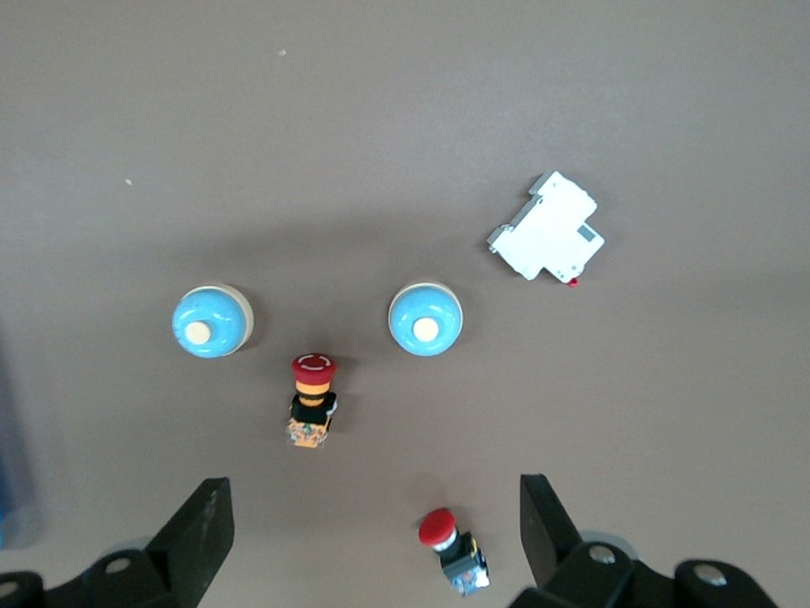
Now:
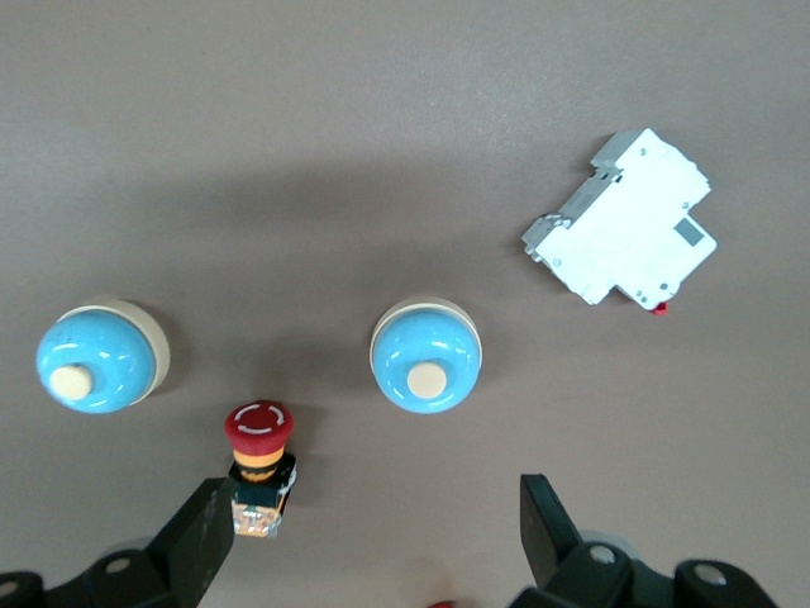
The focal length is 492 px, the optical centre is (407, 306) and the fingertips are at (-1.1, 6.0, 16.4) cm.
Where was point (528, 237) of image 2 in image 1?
[490, 239]
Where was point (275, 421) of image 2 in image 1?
[324, 363]
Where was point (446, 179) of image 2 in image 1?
[436, 203]
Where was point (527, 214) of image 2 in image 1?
[489, 225]
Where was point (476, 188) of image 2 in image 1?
[456, 208]
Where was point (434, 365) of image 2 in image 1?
[431, 320]
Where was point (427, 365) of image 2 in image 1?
[426, 319]
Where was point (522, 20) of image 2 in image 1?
[482, 107]
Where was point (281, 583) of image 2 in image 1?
[323, 490]
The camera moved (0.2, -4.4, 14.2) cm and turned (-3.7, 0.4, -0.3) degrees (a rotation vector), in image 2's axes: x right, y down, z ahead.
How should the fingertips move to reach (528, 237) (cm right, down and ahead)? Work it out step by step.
Match in image 1: (490, 239)
Lens distortion: small
With the camera's turn undone = (490, 239) rotated by (3.7, -0.4, 0.3) degrees = (488, 207)
Shift in x = 488 − 528 = -40 px
Pixels from centre = 488 − 407 = 81 px
Depth = (focal length × move right − pixels from centre × move ahead) / shift = (492 × 0.2 − 81 × 14.2) / (-40) = (98.4 − 1150.2) / (-40) = -1051.8 / (-40) = 26.3 cm
Right of the camera = (x − centre x) × depth / focal length = (528 − 407) × 26.3 / 492 = 6.5 cm
Down from the camera = (y − centre y) × depth / focal length = (237 − 306) × 26.3 / 492 = -3.7 cm
Offset = (right, down, depth) − fingertips = (6.5, -3.7, 26.3) − (-1.1, 6.0, 16.4) = (7.6, -9.7, 9.9) cm
Is that point where the fingertips would close? no
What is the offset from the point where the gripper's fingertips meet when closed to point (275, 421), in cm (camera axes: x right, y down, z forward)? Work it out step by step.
Match in image 1: (324, 363)
Lens distortion: small
With the camera's turn undone = (324, 363) rotated by (3.7, -0.4, 0.3) degrees = (321, 331)
Shift in y = 331 − 421 = -90 px
Pixels from centre = 331 − 306 = 25 px
Depth = (focal length × move down − pixels from centre × move ahead) / shift = (492 × (-4.4) − 25 × 14.2) / (-90) = (-2164.8 − 355) / (-90) = -2519.8 / (-90) = 28.0 cm
Right of the camera = (x − centre x) × depth / focal length = (275 − 407) × 28.0 / 492 = -7.5 cm
Down from the camera = (y − centre y) × depth / focal length = (421 − 306) × 28.0 / 492 = 6.5 cm
Offset = (right, down, depth) − fingertips = (-7.5, 6.5, 28.0) − (-1.1, 6.0, 16.4) = (-6.4, 0.5, 11.6) cm
Is that point where the fingertips would close? no
